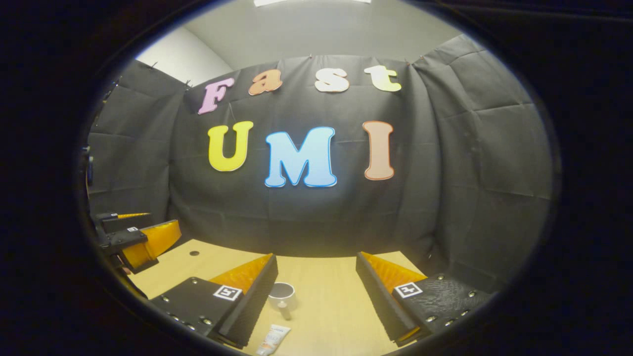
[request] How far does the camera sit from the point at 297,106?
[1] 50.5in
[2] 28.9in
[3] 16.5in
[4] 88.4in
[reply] [2] 28.9in
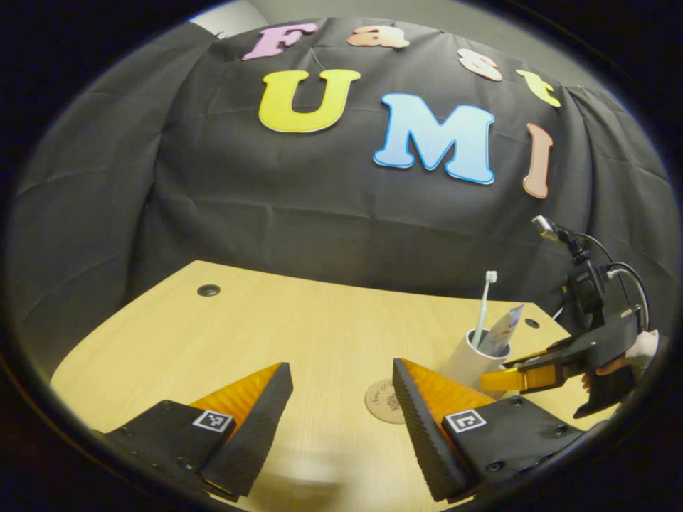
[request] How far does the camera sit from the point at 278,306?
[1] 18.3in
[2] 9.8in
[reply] [1] 18.3in
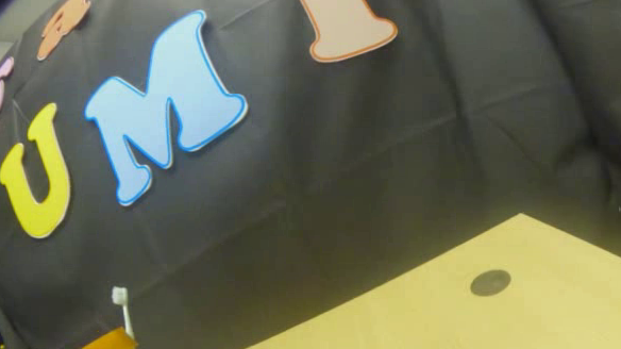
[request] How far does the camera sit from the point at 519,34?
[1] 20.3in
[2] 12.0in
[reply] [1] 20.3in
